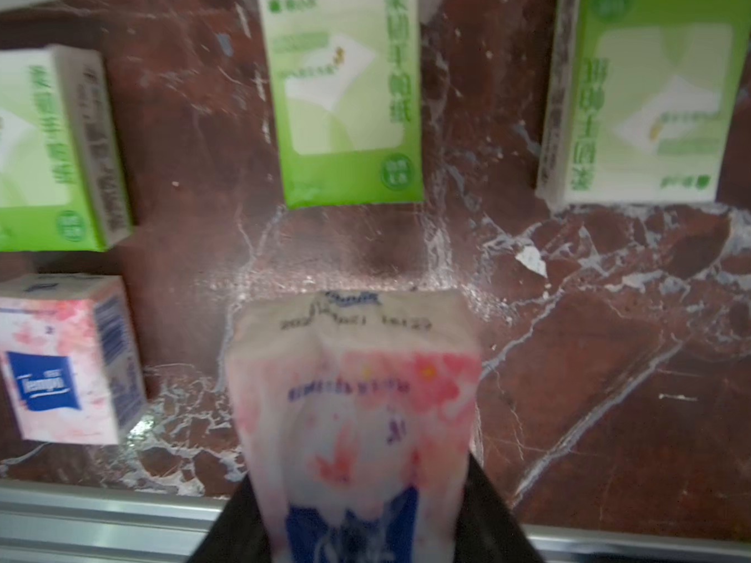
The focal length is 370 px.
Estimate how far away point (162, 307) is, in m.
0.192
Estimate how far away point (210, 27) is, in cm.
15.4
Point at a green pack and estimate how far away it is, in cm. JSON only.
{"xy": [339, 23], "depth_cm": 12.3}
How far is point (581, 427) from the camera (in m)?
0.193
